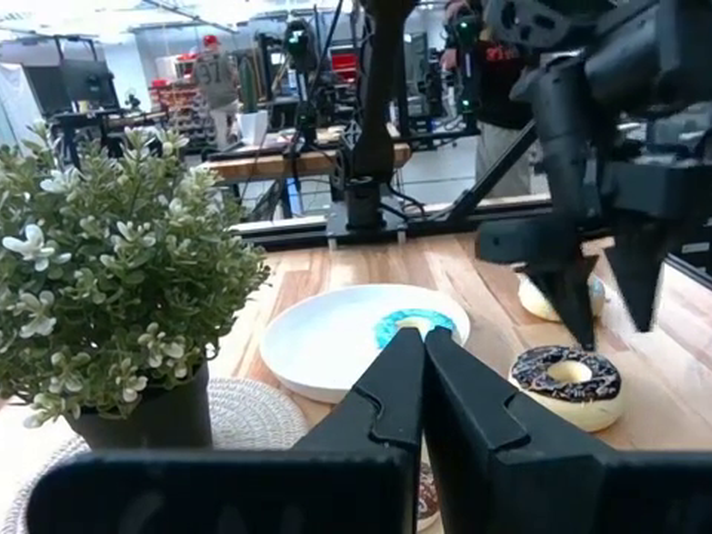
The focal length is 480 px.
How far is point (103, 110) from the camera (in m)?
3.53
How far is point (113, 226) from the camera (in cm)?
23.0
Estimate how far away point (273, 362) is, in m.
0.42
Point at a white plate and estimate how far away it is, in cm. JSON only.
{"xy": [318, 343], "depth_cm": 47.3}
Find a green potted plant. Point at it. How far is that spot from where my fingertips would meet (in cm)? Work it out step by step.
Where the fingertips would meet: at (428, 355), depth: about 11.0 cm
Green potted plant: at (88, 273), depth: about 21.5 cm
Ahead = object depth - fingertip depth = 21.5 - 11.0 = 10.5 cm
Right of the fingertips: about -14.3 cm
Down from the fingertips: about -1.8 cm
Total distance = sqrt(ahead^2 + right^2 + down^2) = sqrt(10.5^2 + (-14.3)^2 + (-1.8)^2) = 17.8 cm
